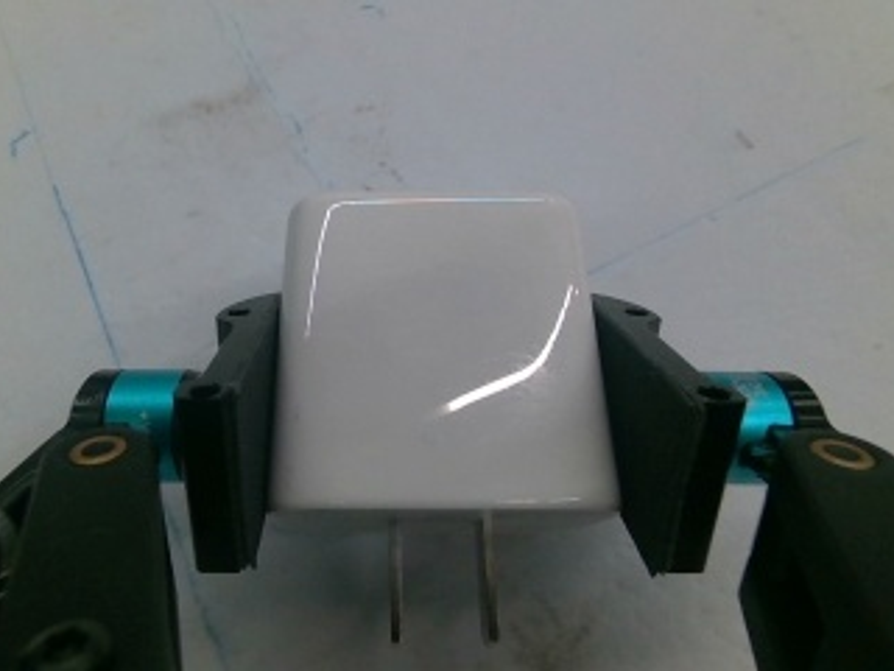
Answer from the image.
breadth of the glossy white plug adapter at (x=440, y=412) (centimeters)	4
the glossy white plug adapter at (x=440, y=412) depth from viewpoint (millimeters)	77
